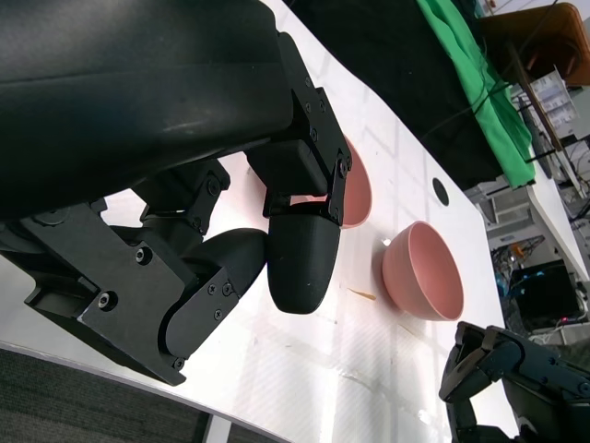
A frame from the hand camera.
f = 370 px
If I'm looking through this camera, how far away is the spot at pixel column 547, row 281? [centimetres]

230.8 cm.

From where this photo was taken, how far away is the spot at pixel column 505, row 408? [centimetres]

54.7 cm.

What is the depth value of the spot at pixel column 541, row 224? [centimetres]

133.1 cm.

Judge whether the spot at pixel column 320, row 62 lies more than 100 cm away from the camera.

No.

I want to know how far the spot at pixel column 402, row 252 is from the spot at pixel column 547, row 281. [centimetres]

242.8 cm.

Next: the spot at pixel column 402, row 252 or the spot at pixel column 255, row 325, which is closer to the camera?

The spot at pixel column 255, row 325.

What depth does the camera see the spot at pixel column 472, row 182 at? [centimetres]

109.7 cm.

